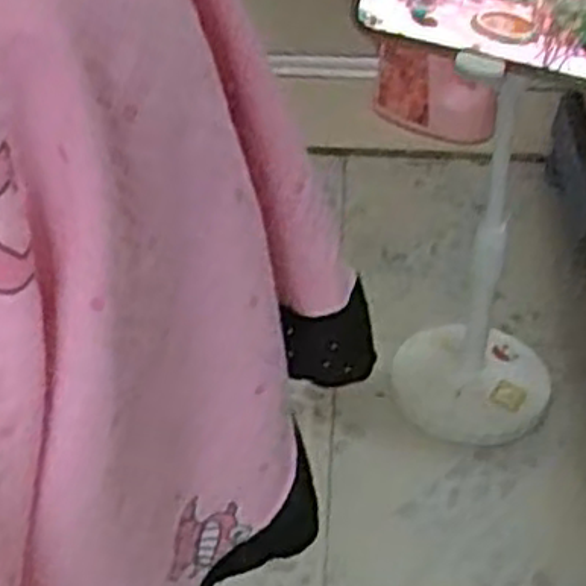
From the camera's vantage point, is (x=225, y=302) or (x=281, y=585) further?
(x=281, y=585)

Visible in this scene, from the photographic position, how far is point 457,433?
72.4 cm

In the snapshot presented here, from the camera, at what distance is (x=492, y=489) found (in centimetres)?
69.0

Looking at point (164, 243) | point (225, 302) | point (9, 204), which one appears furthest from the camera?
point (225, 302)

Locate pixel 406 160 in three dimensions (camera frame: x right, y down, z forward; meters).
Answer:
(0.115, -0.134, 1.000)

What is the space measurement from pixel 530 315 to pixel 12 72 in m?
0.717

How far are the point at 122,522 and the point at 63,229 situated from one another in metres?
0.092

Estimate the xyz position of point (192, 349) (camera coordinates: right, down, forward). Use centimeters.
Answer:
(-2.5, 1.4, 24.9)

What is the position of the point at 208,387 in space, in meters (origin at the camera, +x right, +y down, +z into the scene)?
(-0.022, 0.025, 0.263)

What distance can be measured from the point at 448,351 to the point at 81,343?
0.591 m

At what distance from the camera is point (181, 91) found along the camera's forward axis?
21.4cm

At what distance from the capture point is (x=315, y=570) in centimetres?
63.5

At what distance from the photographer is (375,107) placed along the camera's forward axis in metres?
1.084

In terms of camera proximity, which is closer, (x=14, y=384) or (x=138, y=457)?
(x=14, y=384)

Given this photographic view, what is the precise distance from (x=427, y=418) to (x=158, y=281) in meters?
0.531

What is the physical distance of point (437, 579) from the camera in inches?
24.88

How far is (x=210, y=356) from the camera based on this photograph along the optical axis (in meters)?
0.256

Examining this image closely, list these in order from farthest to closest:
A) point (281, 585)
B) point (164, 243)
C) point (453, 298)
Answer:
1. point (453, 298)
2. point (281, 585)
3. point (164, 243)

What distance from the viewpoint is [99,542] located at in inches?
9.78

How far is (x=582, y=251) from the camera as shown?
867mm

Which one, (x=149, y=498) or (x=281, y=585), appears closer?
(x=149, y=498)

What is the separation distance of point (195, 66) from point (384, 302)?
2.031ft

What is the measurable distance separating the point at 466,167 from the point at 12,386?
832mm
